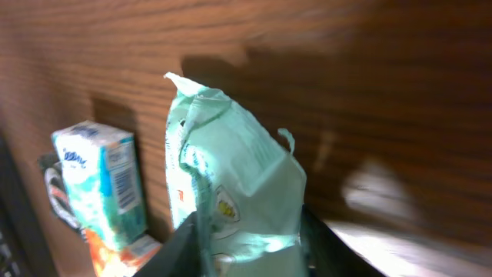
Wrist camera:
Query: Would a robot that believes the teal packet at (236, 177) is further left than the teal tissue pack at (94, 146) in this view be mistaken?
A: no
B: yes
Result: B
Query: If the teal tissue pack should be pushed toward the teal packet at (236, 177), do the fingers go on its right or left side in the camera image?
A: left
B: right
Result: A
